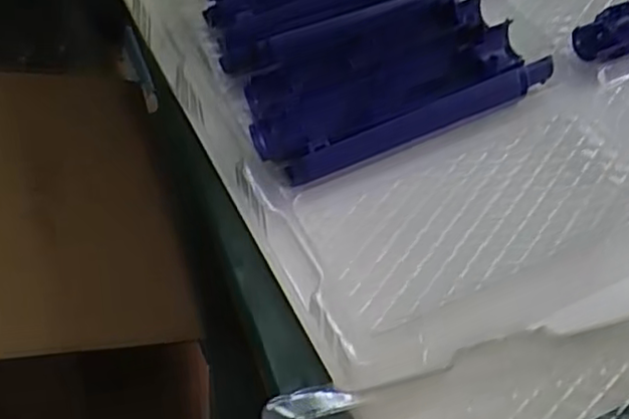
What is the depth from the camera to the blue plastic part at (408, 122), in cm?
40.8
